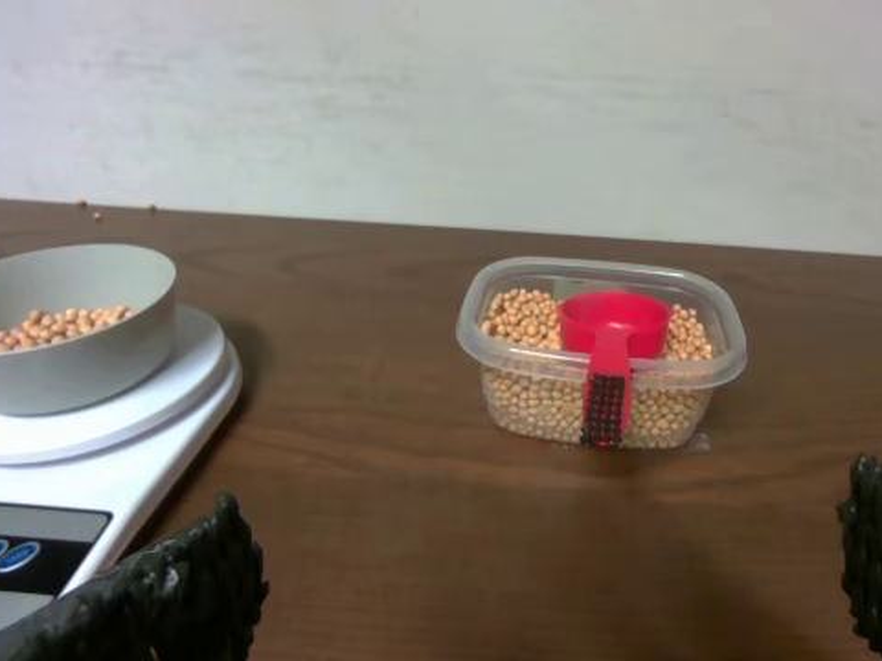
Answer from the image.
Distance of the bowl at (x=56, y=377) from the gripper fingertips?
roughly 11.4 in
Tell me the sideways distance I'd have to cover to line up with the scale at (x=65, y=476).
left 8.8 in
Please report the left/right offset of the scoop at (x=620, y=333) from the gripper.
right 1.8 in
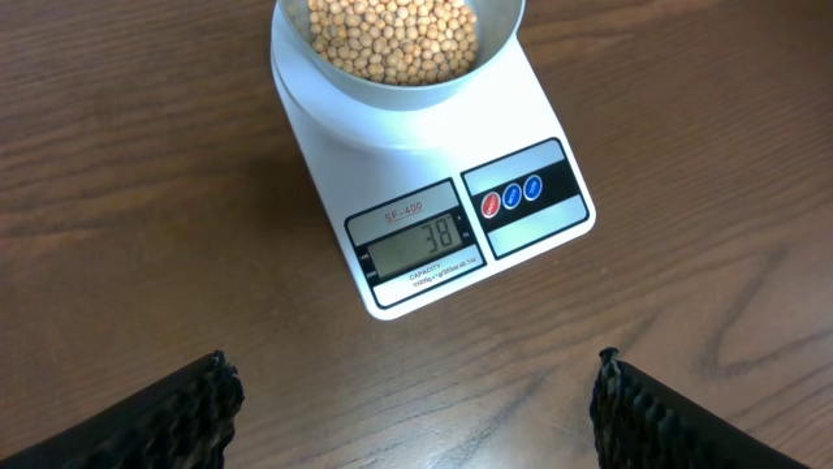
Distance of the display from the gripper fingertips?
roughly 5.9 in
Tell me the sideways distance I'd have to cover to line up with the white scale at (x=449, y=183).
right 0.7 in
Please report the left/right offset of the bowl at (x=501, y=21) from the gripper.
right 1.7 in
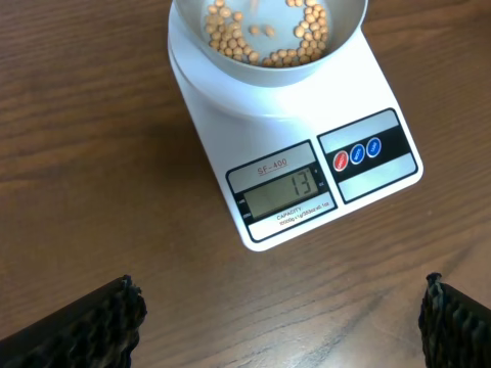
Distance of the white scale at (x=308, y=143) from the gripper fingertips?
roughly 6.5 in
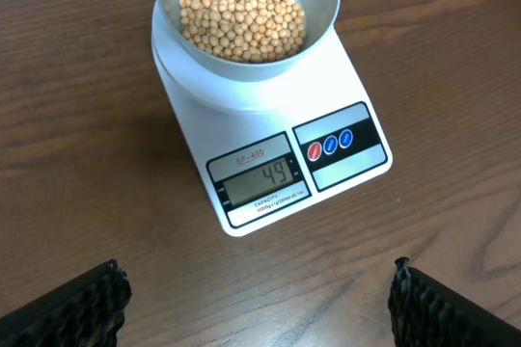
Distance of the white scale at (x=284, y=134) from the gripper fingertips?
roughly 6.5 in
